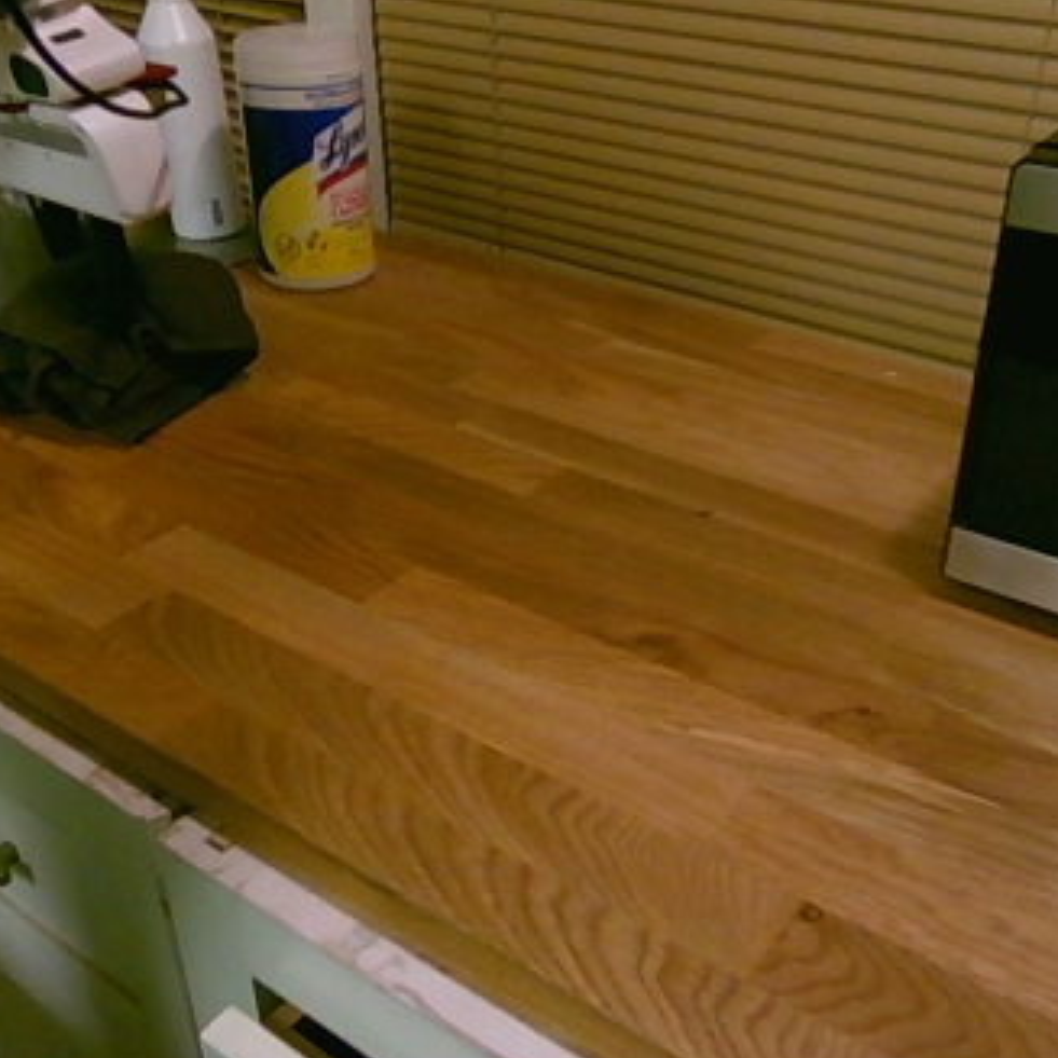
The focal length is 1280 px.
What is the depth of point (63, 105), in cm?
75.4
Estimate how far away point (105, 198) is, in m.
0.79
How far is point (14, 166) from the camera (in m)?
0.84
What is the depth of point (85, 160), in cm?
78.1
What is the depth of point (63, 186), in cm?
81.5
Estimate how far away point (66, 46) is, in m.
0.75
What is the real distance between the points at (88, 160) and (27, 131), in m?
0.07
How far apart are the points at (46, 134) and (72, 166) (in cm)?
2.9
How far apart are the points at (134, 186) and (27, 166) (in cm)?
10.7
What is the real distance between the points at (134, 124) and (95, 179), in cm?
4.3
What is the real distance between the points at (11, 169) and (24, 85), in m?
0.11
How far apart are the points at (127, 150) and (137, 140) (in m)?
0.009
